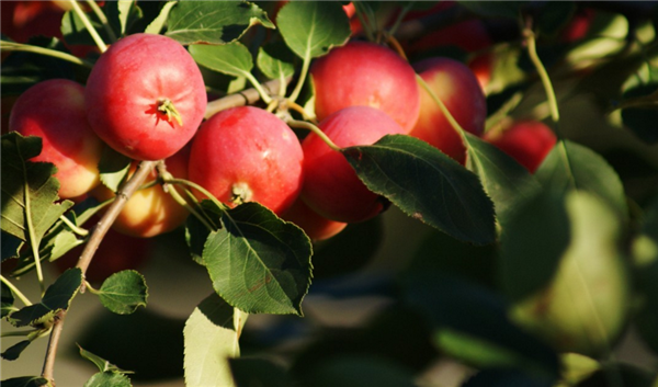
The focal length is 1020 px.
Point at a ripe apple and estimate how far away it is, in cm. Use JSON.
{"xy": [146, 97], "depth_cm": 32.0}
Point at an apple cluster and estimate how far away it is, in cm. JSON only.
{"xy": [254, 139], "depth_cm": 33.8}
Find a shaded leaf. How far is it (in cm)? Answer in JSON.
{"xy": [426, 186], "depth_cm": 32.0}
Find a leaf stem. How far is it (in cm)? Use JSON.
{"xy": [442, 109], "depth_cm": 38.5}
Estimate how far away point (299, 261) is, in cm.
31.2
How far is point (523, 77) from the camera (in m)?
0.463
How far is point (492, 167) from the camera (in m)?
0.366
